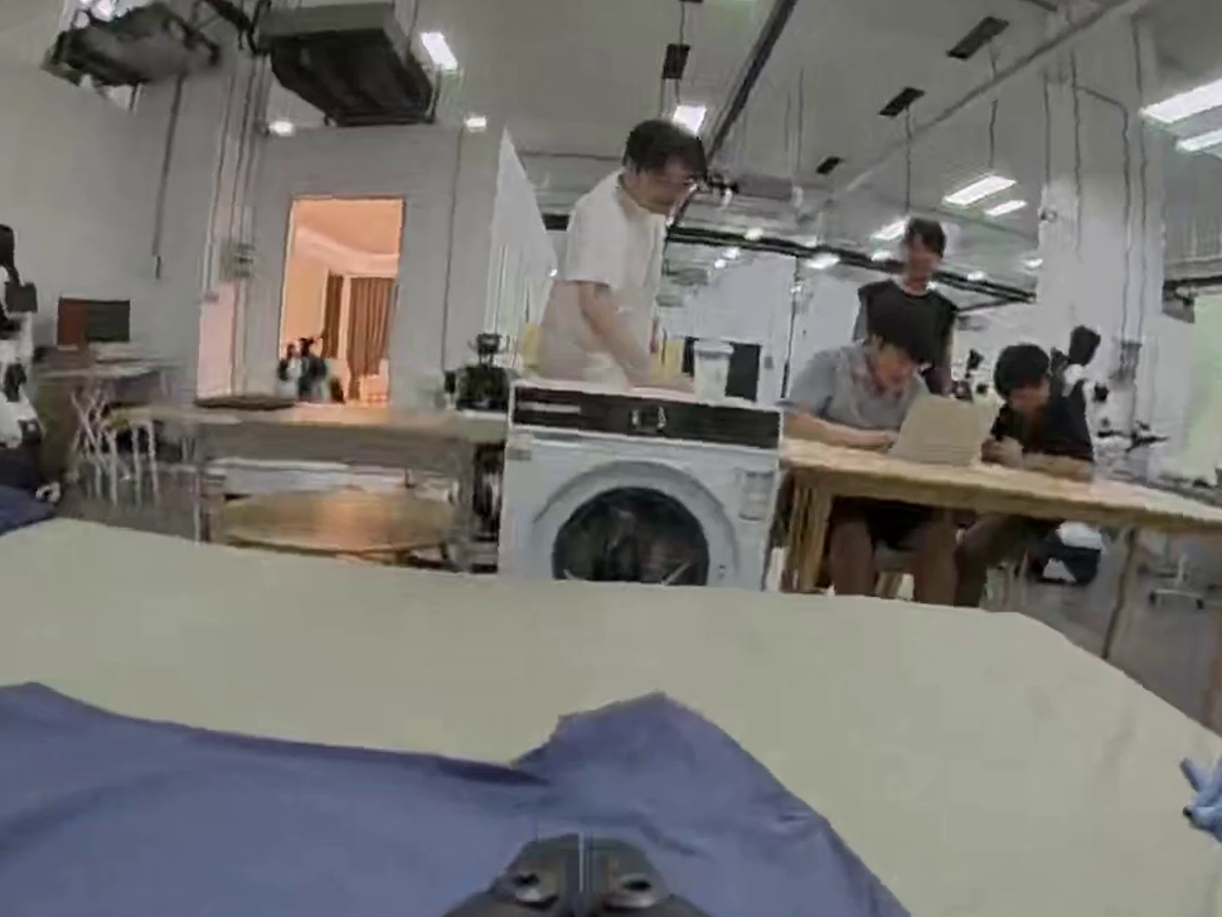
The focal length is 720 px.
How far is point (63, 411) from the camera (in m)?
3.832
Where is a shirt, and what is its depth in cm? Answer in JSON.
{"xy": [616, 243], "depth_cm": 187.0}
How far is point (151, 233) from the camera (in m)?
5.217
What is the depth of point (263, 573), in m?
0.952
